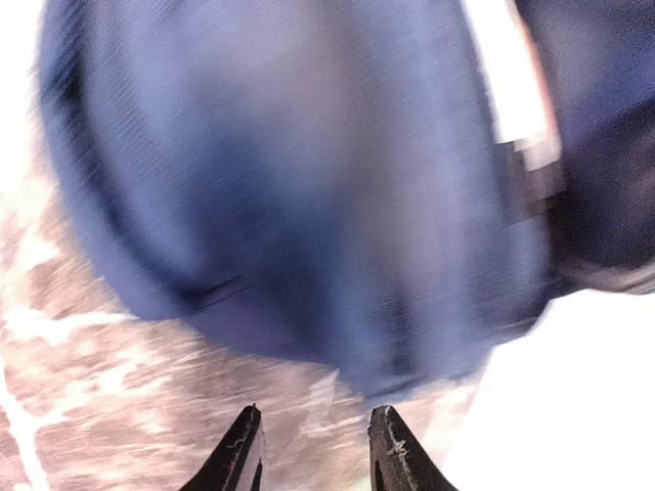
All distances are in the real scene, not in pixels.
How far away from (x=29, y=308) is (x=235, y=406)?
14.6 cm

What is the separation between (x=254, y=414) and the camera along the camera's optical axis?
88 mm

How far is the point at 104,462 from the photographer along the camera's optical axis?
0.544 feet

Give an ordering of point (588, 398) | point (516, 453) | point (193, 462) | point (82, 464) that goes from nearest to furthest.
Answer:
point (82, 464)
point (193, 462)
point (588, 398)
point (516, 453)

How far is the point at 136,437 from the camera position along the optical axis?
17.7cm

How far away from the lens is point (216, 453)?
6.8cm

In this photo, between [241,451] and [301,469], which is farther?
[301,469]

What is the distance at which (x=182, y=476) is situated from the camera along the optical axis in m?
0.203

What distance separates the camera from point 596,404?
0.382 m

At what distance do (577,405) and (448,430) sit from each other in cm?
21.7

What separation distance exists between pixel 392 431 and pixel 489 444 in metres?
0.596

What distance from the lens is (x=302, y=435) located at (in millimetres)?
264

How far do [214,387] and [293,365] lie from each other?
0.060 m

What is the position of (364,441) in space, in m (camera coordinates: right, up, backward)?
(0.048, -0.202, -0.323)

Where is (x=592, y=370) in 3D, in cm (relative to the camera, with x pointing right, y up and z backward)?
(42.0, -19.1, -40.0)

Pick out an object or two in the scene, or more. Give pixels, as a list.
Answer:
- bag (308, 184)

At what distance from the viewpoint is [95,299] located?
0.152 meters

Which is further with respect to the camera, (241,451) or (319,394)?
(319,394)
